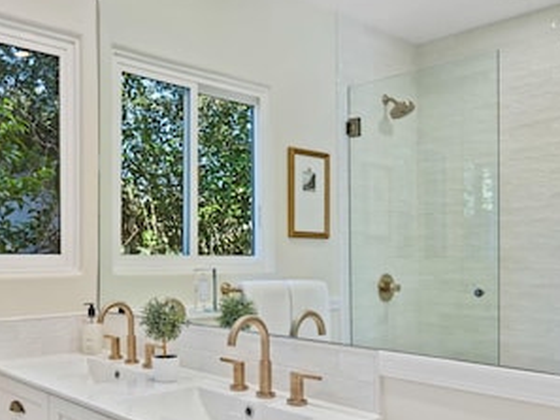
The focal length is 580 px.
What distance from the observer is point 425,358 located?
1.44 metres

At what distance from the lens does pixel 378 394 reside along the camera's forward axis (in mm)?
1484

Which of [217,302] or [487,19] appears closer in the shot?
[487,19]

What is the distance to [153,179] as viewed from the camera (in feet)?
7.40

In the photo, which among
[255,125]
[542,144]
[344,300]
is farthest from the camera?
[255,125]

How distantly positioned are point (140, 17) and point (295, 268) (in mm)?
1228

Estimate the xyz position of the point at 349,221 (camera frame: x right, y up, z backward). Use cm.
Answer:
(19, -4, -174)

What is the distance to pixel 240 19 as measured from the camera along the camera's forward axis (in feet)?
6.87

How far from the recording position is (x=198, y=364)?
1.91 metres

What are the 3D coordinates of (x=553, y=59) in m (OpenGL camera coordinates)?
(0.55, 0.31, -1.37)

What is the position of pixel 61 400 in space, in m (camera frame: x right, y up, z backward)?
(-0.61, -0.53, -1.51)

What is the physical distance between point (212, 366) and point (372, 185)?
0.76 metres

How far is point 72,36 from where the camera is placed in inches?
88.1

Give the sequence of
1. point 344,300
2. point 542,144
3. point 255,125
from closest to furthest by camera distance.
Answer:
point 542,144 < point 344,300 < point 255,125

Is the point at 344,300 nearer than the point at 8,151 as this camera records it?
Yes

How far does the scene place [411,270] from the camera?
62.3 inches

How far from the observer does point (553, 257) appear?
4.38 feet

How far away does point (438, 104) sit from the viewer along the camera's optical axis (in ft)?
5.16

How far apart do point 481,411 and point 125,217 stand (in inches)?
57.5

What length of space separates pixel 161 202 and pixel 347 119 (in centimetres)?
84

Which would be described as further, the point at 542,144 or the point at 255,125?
the point at 255,125

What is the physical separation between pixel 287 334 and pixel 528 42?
36.9 inches

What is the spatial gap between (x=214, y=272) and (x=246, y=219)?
0.22 meters
